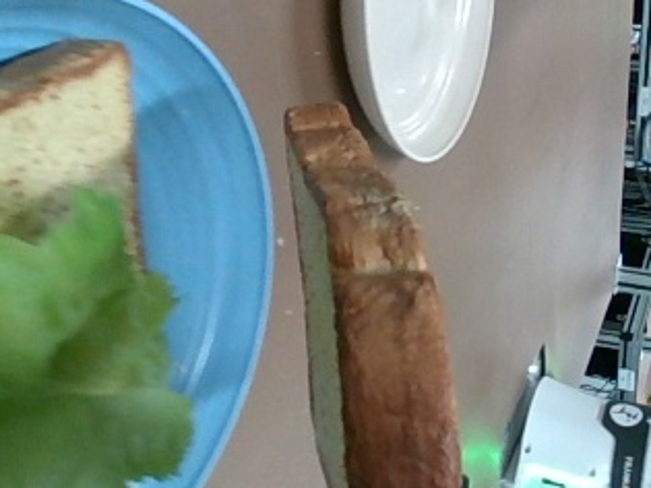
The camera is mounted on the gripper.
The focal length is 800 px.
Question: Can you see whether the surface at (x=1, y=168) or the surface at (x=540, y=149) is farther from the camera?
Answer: the surface at (x=540, y=149)

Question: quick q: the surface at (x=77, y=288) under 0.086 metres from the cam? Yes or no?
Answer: no

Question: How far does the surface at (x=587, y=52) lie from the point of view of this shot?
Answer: roughly 1.077 metres

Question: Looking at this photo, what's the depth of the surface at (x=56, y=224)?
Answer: roughly 0.216 metres

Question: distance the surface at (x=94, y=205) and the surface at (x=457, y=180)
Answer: roughly 0.459 metres

